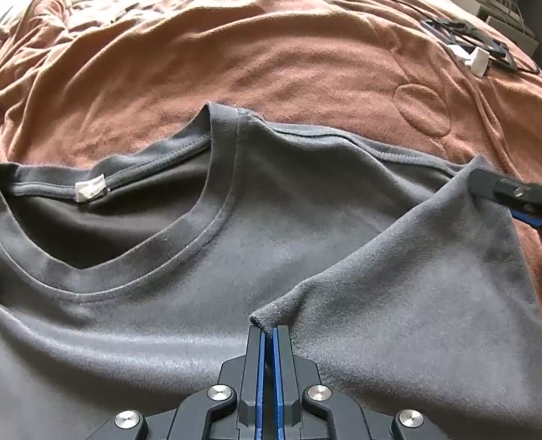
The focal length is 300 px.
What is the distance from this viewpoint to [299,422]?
0.06m

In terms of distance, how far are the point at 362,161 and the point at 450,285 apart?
0.275 feet

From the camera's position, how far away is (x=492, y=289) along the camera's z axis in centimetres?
13.3

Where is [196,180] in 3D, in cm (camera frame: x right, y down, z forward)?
(-4.2, -2.3, 16.3)

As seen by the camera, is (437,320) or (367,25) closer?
(437,320)

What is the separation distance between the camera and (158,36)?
0.18m

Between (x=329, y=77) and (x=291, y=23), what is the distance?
0.212 feet

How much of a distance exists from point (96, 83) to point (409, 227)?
9.09 inches

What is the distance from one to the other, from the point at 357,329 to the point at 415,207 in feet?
0.25

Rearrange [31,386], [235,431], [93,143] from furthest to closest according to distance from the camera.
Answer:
[93,143] > [31,386] > [235,431]

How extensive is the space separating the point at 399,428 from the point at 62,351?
0.14m

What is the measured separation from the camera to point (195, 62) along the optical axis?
191 millimetres

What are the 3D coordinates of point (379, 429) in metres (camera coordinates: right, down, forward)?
(0.029, 0.053, 0.059)

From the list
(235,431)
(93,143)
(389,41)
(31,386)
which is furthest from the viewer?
(389,41)

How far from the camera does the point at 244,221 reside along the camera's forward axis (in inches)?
6.03

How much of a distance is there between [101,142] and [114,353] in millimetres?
134

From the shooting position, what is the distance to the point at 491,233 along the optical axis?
0.15 m

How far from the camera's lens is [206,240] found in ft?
0.48

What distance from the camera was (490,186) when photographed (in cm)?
13.8

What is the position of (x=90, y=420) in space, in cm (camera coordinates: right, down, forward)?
(-8.6, 9.1, 9.6)

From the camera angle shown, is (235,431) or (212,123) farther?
(212,123)

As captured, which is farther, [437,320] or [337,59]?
[337,59]

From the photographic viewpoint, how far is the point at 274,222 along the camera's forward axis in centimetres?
15.4
